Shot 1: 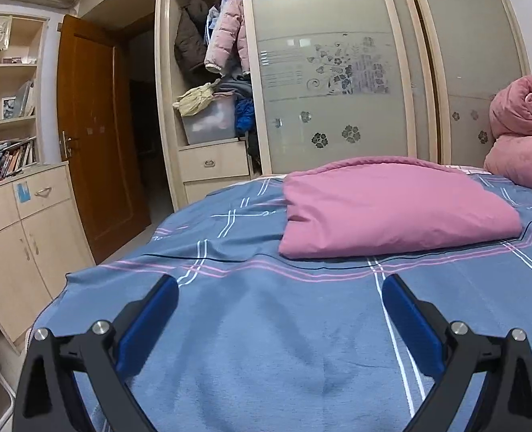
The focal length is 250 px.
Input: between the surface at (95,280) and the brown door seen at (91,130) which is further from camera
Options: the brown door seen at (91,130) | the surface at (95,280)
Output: the brown door seen at (91,130)
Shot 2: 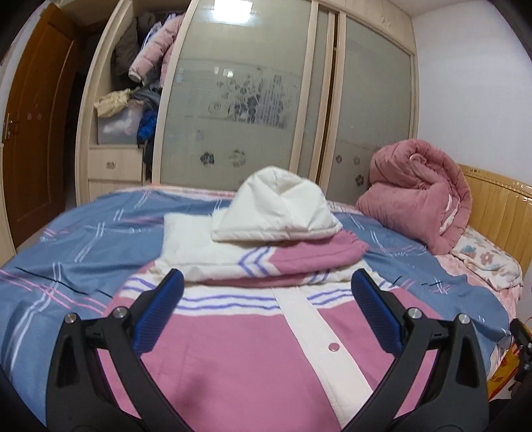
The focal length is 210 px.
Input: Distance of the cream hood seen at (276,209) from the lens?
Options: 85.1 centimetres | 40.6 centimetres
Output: 40.6 centimetres
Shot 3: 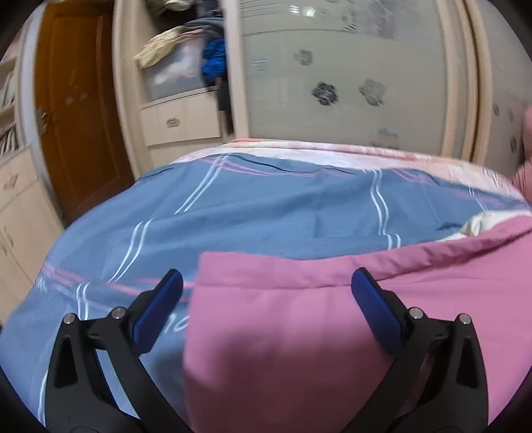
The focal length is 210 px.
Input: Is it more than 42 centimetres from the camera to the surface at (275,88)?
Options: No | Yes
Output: Yes
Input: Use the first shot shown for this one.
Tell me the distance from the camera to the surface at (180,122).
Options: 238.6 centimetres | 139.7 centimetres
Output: 139.7 centimetres
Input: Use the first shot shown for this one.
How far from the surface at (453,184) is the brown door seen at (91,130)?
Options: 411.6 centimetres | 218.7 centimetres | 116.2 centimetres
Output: 218.7 centimetres
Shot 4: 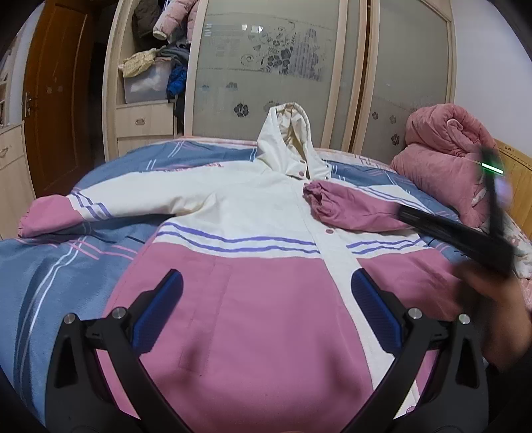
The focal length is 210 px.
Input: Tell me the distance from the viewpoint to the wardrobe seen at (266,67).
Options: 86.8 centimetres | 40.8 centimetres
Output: 86.8 centimetres
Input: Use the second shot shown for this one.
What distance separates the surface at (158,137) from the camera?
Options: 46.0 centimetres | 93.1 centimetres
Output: 93.1 centimetres
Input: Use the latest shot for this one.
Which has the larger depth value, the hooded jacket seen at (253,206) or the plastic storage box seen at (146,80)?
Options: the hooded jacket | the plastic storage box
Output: the plastic storage box
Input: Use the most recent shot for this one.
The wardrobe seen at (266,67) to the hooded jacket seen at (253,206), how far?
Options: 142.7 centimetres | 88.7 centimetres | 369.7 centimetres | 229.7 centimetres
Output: 88.7 centimetres
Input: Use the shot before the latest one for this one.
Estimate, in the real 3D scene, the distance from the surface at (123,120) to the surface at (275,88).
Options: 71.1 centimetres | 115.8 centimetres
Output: 71.1 centimetres
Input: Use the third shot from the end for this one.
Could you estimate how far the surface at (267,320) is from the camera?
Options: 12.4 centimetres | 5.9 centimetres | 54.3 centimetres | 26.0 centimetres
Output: 26.0 centimetres
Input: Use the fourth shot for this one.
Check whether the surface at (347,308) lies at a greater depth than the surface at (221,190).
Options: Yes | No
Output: No
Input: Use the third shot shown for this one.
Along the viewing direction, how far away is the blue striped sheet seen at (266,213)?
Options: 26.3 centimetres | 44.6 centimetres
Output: 26.3 centimetres
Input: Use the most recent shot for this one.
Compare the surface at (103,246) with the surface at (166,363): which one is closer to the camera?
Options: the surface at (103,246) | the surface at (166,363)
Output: the surface at (166,363)
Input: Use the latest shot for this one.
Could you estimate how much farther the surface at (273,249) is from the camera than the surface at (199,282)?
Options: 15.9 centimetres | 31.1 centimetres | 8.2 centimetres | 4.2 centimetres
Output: 8.2 centimetres
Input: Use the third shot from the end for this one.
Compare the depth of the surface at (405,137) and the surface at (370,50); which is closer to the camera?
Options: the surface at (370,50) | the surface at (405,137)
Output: the surface at (370,50)
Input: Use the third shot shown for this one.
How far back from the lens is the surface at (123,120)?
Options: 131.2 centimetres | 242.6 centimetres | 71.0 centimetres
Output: 71.0 centimetres
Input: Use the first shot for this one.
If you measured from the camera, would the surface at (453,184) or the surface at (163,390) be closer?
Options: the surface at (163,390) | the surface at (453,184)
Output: the surface at (163,390)
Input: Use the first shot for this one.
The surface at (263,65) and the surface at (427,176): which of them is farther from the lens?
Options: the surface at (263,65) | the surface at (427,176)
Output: the surface at (263,65)
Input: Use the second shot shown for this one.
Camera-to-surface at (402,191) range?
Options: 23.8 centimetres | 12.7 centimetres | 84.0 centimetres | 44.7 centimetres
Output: 84.0 centimetres
